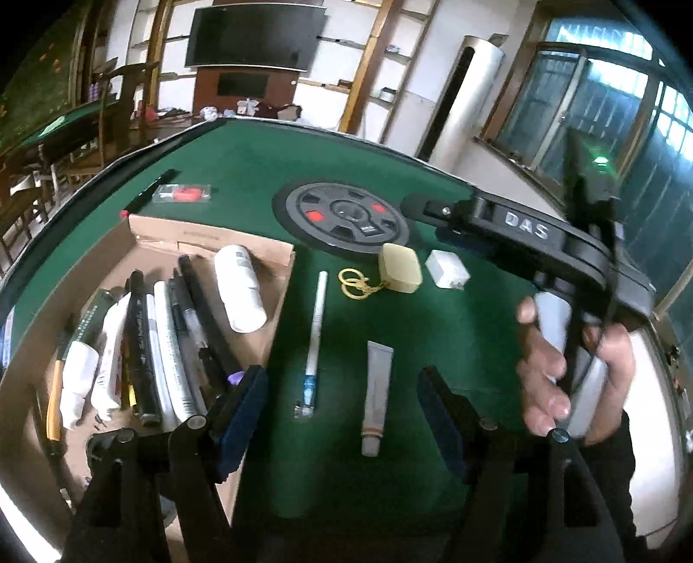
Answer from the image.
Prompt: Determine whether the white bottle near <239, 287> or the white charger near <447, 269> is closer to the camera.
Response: The white bottle

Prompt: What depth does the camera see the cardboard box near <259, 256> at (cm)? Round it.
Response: 25 centimeters

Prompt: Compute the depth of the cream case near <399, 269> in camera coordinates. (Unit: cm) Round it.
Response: 30 centimeters

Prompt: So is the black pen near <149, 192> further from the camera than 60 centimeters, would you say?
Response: No

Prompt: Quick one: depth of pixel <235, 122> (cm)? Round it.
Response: 62 centimeters

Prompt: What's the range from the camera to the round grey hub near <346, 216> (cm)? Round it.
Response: 38 centimeters

